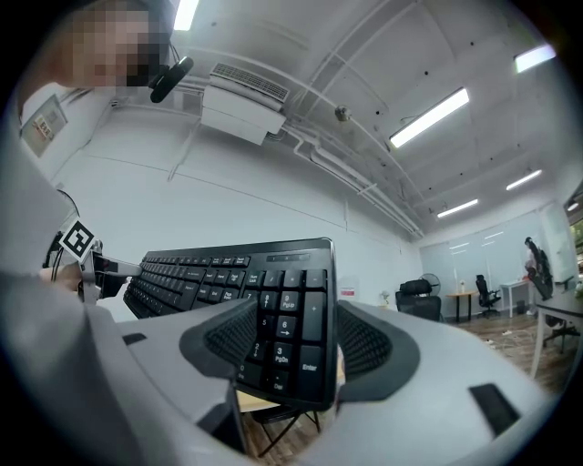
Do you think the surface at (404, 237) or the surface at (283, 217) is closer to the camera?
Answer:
the surface at (283, 217)
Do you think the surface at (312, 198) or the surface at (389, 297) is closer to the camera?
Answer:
the surface at (312, 198)
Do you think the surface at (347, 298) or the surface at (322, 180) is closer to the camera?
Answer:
the surface at (347, 298)
